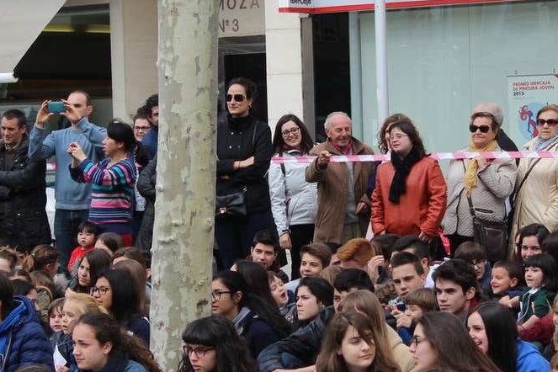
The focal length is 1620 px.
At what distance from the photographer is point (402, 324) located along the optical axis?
9452 mm

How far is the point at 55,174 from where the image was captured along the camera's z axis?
1398 centimetres

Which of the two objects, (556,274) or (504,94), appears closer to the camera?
(556,274)

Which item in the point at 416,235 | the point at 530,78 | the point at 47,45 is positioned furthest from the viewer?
the point at 47,45

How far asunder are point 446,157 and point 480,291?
3805 millimetres

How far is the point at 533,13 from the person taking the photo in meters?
18.1

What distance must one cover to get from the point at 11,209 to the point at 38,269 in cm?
182

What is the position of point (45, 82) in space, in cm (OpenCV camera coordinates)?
(-313, -138, 2166)

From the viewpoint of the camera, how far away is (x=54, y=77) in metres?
21.6

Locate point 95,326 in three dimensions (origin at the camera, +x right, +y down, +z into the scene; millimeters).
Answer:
(-939, 717, 8270)

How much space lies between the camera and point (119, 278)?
9.64 metres

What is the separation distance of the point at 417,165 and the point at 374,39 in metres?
7.17

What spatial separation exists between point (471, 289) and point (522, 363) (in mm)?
966

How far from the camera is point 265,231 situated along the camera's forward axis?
40.4 ft

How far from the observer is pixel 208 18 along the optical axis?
30.9 ft

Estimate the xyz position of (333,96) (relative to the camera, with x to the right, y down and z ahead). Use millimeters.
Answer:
(655, -1073, 19389)

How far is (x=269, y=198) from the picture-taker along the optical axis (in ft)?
42.2

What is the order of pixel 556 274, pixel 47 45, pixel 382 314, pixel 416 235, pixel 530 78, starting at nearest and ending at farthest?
pixel 382 314
pixel 556 274
pixel 416 235
pixel 530 78
pixel 47 45

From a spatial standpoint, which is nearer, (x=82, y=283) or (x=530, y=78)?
(x=82, y=283)

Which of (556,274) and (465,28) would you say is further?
(465,28)

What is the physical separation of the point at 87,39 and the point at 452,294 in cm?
1311

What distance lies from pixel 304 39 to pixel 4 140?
6.13m

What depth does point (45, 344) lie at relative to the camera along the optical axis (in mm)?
9453
